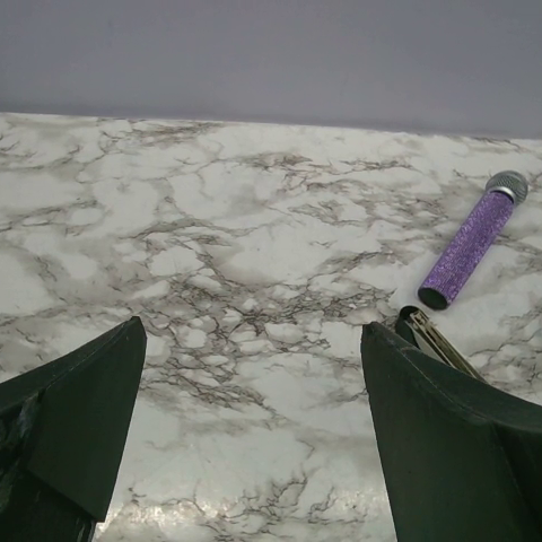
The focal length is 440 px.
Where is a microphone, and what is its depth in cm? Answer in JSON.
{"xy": [507, 189], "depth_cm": 54.9}
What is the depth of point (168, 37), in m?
0.553
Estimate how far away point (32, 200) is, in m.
0.527
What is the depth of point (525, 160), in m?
0.654
